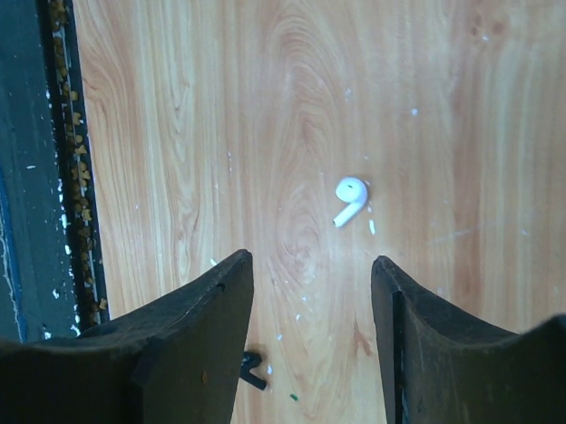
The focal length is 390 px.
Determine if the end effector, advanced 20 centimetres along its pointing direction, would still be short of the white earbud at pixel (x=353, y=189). No
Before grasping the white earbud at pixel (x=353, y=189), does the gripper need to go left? No
